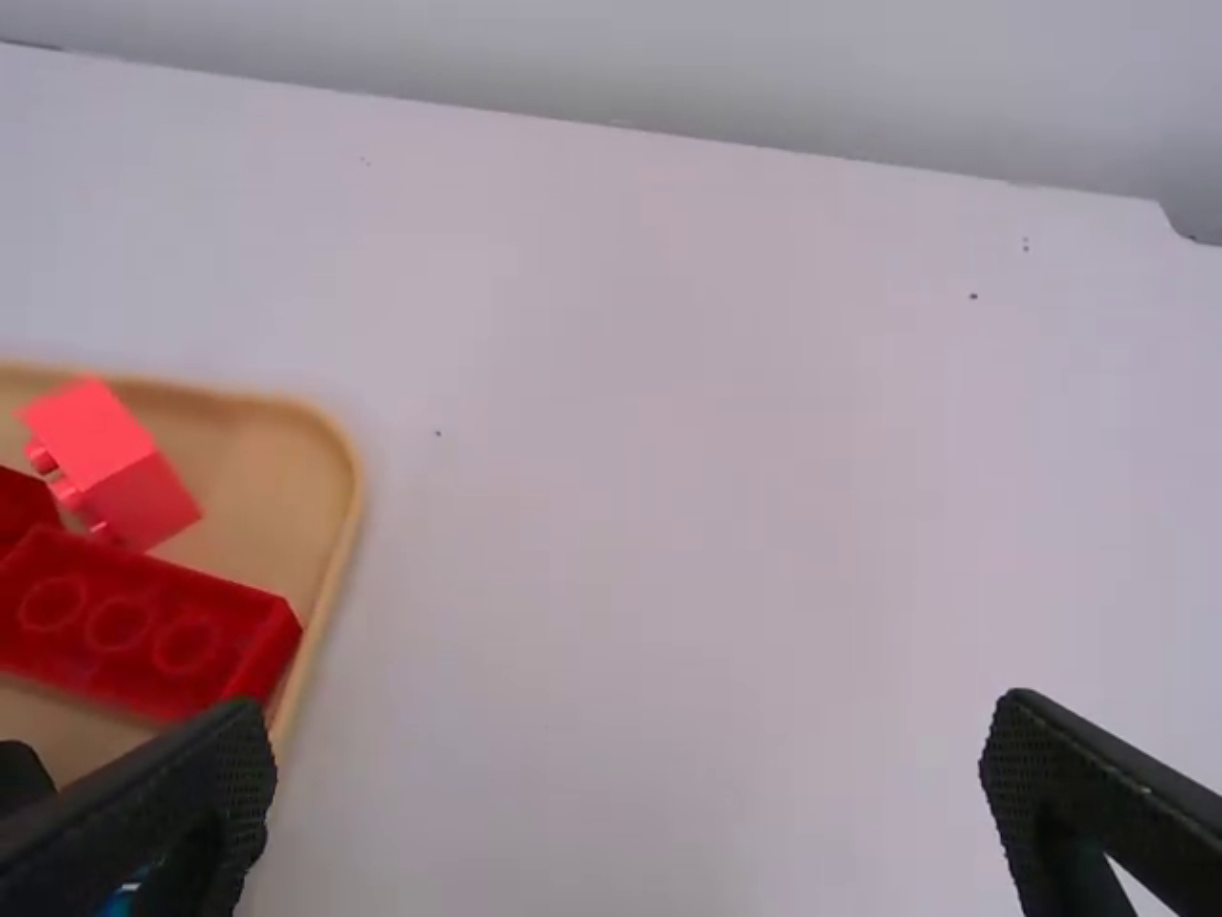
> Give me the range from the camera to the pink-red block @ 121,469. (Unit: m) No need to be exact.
0.18 meters
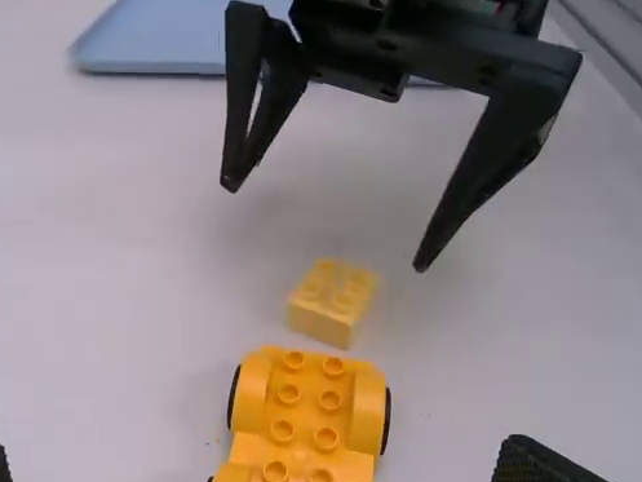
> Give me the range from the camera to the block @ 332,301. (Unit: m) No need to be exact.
0.24 meters
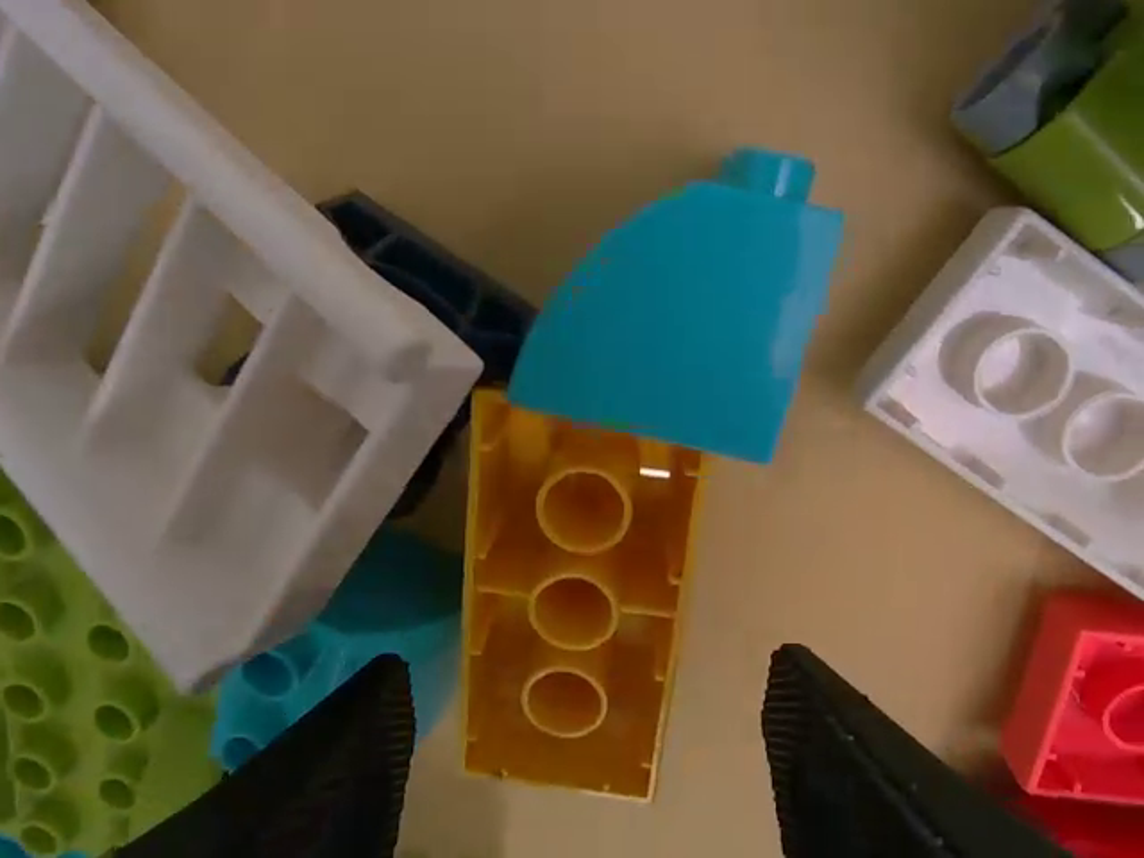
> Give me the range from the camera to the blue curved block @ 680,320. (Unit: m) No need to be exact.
0.08 meters
